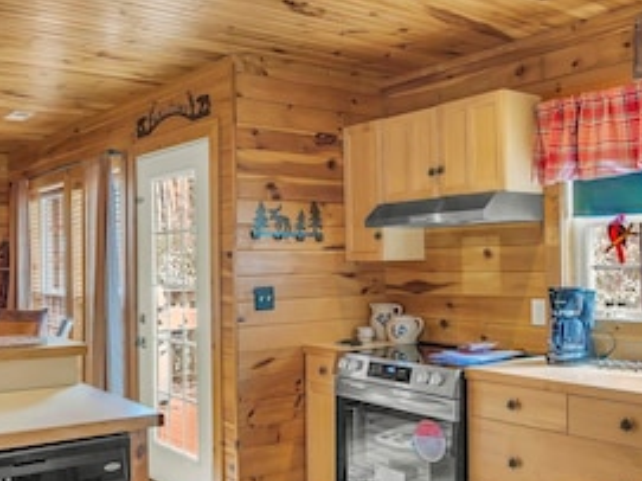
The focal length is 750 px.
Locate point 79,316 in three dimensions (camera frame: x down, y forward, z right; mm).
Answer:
(578, 5510, -1850)

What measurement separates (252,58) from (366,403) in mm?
1817

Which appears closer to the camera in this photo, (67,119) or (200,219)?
(200,219)

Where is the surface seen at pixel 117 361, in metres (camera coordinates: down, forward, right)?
(0.78, 4.67, -1.32)

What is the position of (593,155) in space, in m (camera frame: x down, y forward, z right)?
(-0.36, 3.33, 1.16)

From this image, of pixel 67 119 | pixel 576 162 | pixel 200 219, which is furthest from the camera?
pixel 67 119

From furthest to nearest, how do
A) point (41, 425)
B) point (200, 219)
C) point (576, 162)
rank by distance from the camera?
point (200, 219) > point (576, 162) > point (41, 425)

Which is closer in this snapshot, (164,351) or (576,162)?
(576,162)

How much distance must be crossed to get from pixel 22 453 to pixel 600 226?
2.68m

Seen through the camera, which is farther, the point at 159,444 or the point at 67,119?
the point at 67,119

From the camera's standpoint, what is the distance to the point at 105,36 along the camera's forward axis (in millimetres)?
3476

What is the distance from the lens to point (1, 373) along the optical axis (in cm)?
268

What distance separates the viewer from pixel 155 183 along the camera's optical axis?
4.50 m

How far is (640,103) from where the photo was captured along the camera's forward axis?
10.5 feet

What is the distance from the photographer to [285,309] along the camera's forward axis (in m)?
3.94

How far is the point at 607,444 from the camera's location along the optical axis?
274 cm

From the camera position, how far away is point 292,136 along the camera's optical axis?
13.1 feet

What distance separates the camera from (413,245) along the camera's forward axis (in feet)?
13.3

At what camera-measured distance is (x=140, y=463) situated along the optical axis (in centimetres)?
226

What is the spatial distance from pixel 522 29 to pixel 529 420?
5.87ft

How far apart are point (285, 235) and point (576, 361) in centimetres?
154

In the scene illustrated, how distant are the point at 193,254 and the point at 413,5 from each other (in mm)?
1801

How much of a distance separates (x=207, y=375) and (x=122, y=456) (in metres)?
1.79
